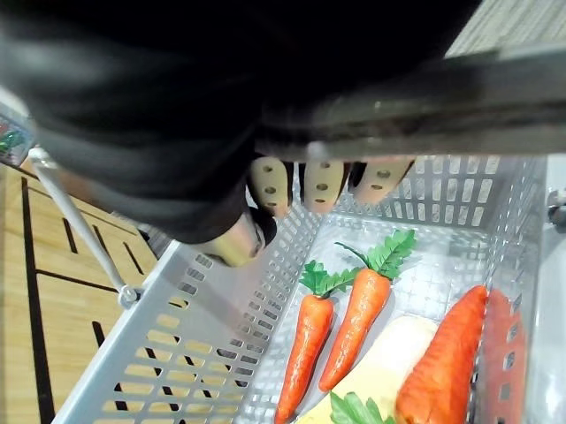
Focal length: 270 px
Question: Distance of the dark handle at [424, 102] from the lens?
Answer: 4.9 cm.

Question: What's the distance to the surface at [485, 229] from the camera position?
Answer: Estimated at 26.9 cm.

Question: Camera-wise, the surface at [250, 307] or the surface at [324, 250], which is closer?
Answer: Should be the surface at [250, 307].

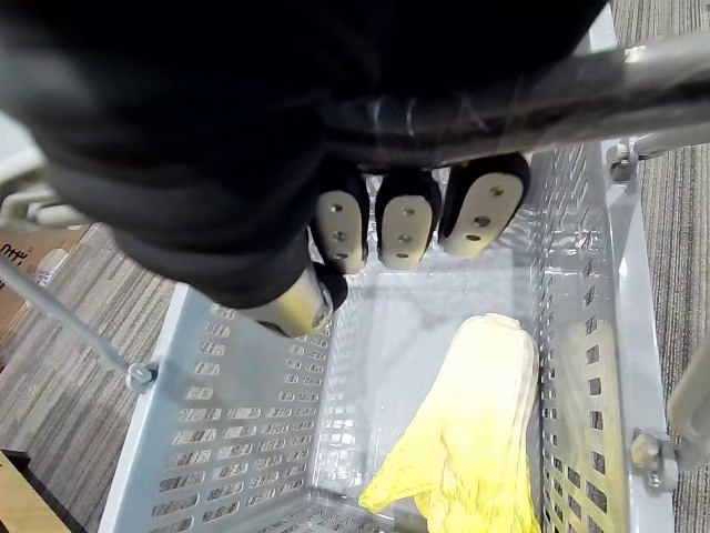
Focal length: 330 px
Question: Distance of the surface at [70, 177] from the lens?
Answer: 5.1 cm.

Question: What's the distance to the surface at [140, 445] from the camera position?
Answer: Estimated at 17.4 cm.

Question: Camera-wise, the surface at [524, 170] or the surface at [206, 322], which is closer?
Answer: Should be the surface at [524, 170].

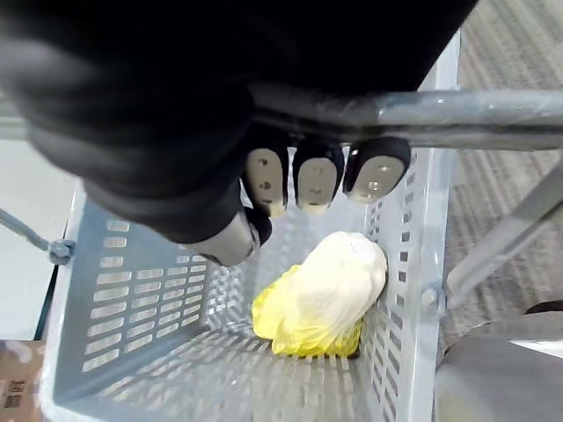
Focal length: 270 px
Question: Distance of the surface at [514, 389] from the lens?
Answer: 11.9 cm.

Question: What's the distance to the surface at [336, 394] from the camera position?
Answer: Estimated at 25.2 cm.

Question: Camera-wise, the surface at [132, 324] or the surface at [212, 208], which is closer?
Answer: Should be the surface at [212, 208].

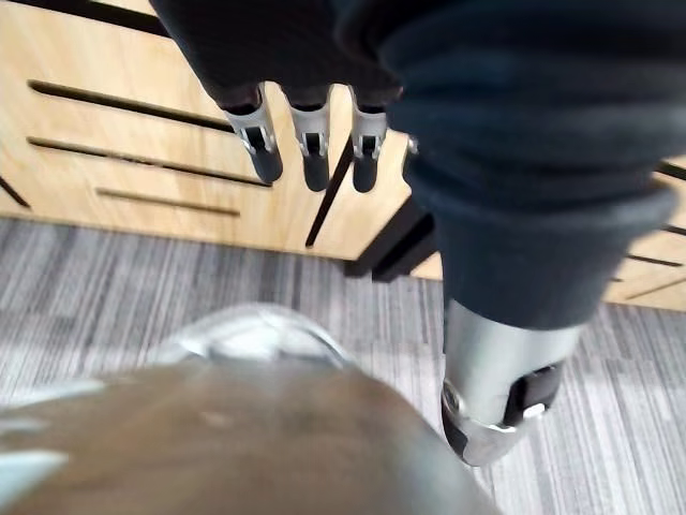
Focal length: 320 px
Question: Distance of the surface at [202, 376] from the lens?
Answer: 20.9 cm.

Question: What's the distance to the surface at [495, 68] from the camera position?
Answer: Estimated at 5.1 cm.

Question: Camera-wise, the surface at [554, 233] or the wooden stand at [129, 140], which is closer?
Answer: Should be the surface at [554, 233].

